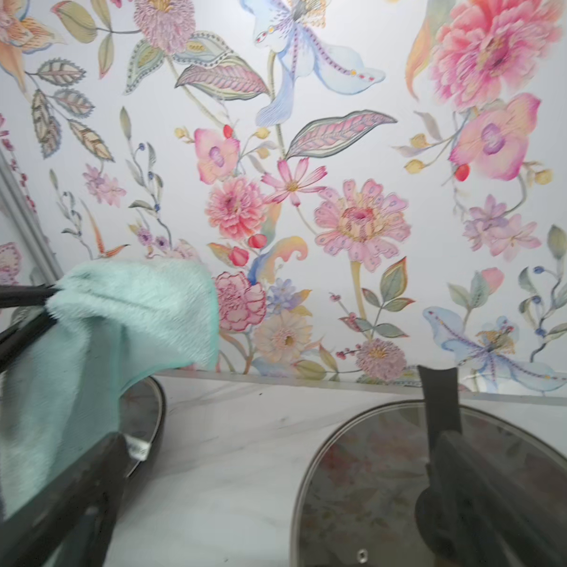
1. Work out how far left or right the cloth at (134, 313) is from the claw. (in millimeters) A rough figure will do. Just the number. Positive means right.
-94
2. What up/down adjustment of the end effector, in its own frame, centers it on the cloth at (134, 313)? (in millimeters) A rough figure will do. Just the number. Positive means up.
-24
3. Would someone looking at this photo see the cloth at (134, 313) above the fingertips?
yes
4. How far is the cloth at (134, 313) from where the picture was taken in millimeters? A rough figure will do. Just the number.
200
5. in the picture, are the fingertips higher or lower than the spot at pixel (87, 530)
higher
